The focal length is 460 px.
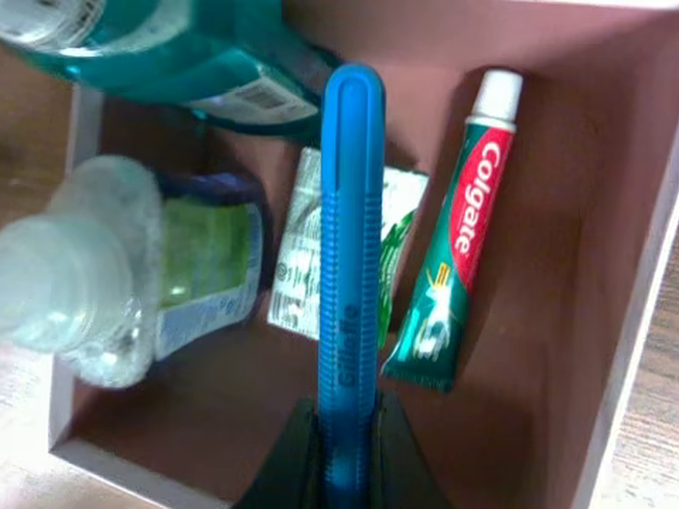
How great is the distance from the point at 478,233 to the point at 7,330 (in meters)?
0.173

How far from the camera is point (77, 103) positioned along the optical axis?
0.162 metres

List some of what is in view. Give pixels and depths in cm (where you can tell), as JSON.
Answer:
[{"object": "blue plastic toothbrush", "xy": [351, 212], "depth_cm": 7.5}, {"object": "green paper sachet", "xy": [292, 248], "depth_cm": 20.7}, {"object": "Colgate toothpaste tube", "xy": [457, 242], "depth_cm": 20.1}, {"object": "teal plastic mouthwash bottle", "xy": [190, 51], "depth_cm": 10.9}, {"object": "clear plastic bottle", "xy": [103, 283]}]

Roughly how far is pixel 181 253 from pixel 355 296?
105 mm

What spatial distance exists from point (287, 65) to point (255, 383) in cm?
17.1

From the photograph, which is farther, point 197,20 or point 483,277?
point 483,277

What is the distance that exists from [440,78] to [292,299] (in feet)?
0.403

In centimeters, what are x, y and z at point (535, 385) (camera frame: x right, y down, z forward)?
(9.0, 6.0, 21.4)

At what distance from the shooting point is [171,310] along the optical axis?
162 millimetres

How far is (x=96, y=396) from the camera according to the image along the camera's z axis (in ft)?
0.657

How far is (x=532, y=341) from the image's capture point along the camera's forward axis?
0.213 m

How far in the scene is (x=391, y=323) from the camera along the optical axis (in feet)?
0.740

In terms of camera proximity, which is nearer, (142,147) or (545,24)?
(545,24)

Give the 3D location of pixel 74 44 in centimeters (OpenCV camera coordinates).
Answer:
(-5.7, -4.5, 9.6)

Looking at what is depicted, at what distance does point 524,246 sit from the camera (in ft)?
0.691

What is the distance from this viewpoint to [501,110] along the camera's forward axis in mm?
195

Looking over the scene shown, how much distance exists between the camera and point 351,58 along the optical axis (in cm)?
22.3

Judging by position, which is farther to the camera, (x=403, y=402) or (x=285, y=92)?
(x=403, y=402)
